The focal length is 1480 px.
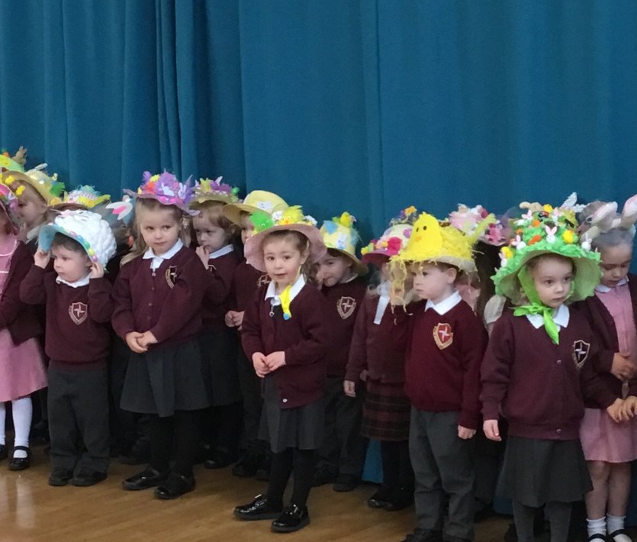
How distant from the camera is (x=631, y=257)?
5055mm

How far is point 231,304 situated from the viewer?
5.85m

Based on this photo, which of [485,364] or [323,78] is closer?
[485,364]

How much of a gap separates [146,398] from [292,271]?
875mm

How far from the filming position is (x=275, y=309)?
535 cm

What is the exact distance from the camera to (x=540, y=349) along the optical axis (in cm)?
473

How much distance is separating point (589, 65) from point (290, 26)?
1324 mm

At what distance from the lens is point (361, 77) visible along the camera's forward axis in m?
5.75

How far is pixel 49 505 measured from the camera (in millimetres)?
5555

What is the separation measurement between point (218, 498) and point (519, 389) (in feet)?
4.78

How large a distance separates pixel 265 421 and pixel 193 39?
1.71m

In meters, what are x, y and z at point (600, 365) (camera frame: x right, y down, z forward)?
(0.91, 0.31, 4.79)

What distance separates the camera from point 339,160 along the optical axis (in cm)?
586

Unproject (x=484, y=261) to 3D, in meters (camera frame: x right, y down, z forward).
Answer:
(0.60, -0.03, 5.37)

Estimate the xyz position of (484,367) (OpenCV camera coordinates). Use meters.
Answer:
(0.54, 0.31, 4.79)

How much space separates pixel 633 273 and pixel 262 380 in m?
1.40

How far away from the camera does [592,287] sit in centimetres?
473

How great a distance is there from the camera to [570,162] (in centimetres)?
523

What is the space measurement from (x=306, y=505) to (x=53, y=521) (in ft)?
3.04
